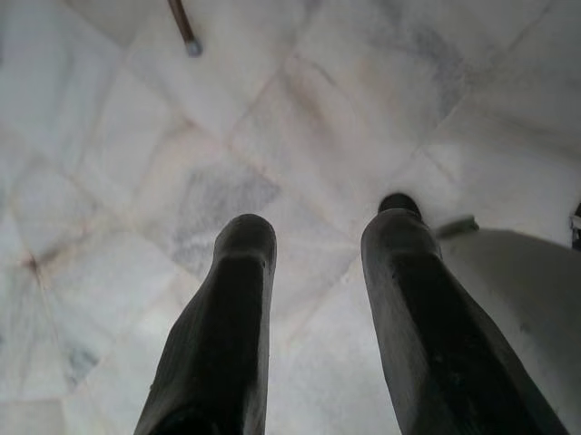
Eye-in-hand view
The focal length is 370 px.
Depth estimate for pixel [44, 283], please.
75.8 cm.
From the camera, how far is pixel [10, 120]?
74.3 cm.
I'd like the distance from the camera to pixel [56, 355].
77.2 cm.
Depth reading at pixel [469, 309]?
6.6 cm.
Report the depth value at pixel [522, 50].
53.5 cm.
